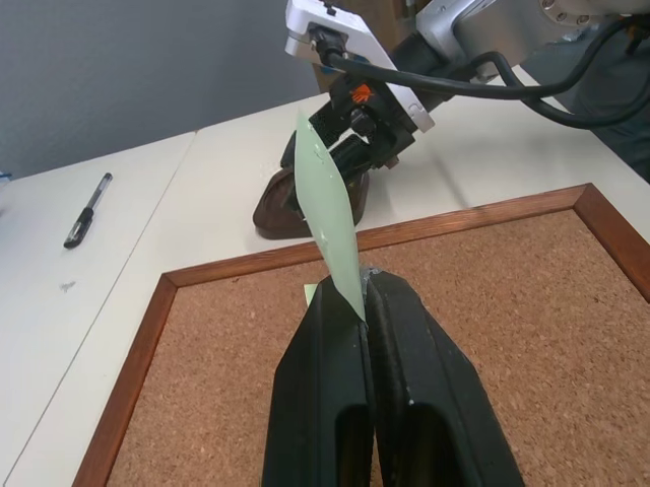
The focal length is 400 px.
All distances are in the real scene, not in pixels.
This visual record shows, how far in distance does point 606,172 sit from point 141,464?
1.045 feet

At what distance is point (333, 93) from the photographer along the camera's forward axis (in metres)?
0.25

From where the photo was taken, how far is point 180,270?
0.29 meters

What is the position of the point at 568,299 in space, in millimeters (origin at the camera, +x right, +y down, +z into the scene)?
(116, 26, 190)

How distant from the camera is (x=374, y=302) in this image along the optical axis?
7.7 cm

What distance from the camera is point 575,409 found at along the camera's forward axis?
0.505 feet

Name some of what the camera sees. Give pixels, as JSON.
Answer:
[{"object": "pale green note", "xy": [328, 202]}]

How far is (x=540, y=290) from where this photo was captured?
7.80 inches

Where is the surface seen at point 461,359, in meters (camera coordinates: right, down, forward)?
(0.023, 0.019, 0.067)

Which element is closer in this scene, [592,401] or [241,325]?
[592,401]

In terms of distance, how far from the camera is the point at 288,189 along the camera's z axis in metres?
0.34

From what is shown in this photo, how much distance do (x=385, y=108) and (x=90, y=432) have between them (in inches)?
10.08

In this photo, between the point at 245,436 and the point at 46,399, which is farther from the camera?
the point at 46,399

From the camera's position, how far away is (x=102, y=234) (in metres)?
0.40

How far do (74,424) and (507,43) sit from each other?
13.56 inches

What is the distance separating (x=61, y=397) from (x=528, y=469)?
0.27 meters

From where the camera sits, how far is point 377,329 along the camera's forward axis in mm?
72

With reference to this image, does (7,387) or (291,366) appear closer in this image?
(291,366)
